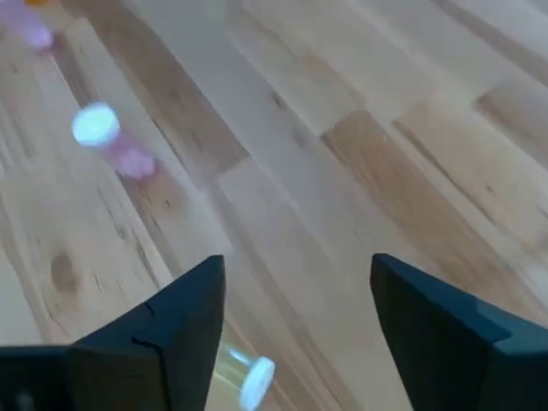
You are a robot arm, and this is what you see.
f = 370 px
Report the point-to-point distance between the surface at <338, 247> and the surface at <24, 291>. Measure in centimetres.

Straight line: 21.8cm.

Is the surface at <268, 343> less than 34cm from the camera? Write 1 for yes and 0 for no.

1

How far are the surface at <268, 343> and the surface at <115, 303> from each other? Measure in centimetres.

Roughly 10.5cm.

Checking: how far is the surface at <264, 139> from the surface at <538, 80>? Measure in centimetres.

About 18.5cm apart.

